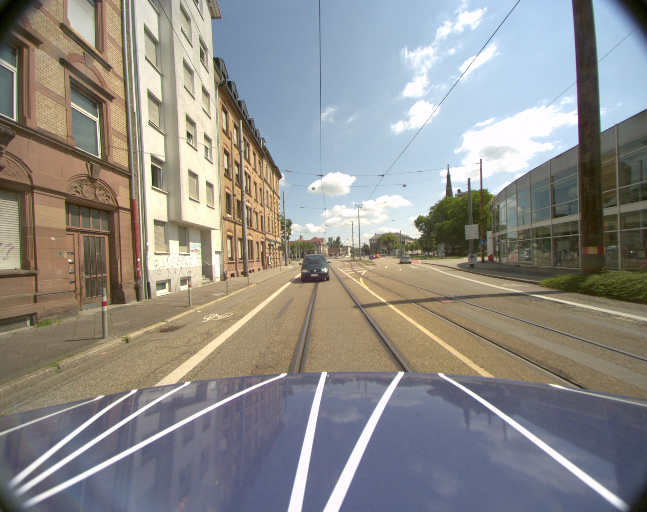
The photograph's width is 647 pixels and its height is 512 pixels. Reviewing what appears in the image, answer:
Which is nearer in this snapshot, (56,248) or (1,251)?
(1,251)

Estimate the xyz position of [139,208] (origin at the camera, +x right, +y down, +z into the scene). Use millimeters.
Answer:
(-7318, -1948, 8958)

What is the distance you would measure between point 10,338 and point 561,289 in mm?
16200

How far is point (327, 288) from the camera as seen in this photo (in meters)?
11.6

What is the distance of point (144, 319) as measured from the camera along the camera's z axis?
6.52m

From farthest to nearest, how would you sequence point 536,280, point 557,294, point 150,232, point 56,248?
point 536,280 → point 150,232 → point 557,294 → point 56,248

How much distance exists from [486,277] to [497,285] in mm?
3985

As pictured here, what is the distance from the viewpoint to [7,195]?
5290mm

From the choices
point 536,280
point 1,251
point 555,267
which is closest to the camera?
point 1,251

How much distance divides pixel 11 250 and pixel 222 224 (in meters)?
10.7

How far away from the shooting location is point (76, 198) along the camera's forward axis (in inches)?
266

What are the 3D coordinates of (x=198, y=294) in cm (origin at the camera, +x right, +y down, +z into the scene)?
(-609, 176, 1100)

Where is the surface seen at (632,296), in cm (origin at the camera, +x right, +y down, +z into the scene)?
(841, 103, 620)

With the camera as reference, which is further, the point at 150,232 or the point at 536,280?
the point at 536,280

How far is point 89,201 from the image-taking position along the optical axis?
280 inches

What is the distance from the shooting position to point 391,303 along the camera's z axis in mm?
7418

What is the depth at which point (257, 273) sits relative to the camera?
74.7ft

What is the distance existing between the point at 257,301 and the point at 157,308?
3.46 meters

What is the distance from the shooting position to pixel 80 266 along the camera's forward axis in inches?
278

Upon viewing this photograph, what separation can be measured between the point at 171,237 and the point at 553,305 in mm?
14650

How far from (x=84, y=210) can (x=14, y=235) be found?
1810 mm

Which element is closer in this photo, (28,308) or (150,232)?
(28,308)

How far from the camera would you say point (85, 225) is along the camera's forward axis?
7218 mm
